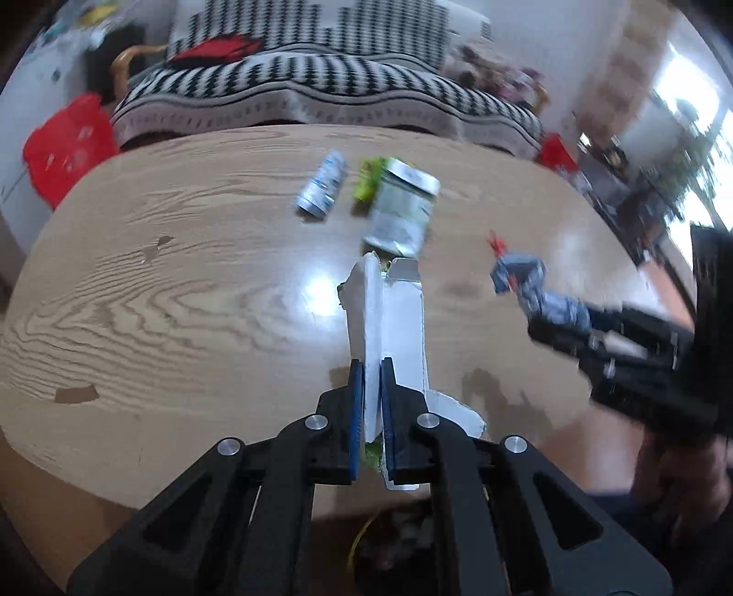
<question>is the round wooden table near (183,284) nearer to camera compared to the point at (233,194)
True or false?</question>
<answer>True.</answer>
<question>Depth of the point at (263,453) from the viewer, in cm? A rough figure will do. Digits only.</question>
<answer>7</answer>
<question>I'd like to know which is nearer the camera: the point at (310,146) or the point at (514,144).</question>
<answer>point at (310,146)</answer>
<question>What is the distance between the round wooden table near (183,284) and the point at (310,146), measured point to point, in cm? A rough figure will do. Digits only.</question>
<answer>28</answer>
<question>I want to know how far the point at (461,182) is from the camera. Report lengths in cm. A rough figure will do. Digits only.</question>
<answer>40</answer>
